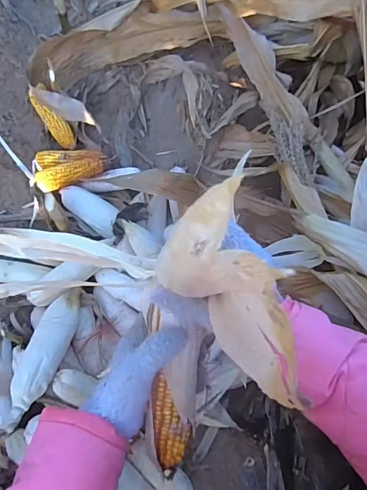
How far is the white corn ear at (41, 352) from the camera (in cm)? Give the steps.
Opposite edges: (78, 289), (13, 414)
Actual span ≈ 25.7 cm
Span in the image = √((78 - 13)² + (414 - 289)²) = 141 px
Focal length ≈ 400 px
Distance from the camera = focal length × actual span / span in the image = 400 × 25.7 / 141 = 72.9 cm
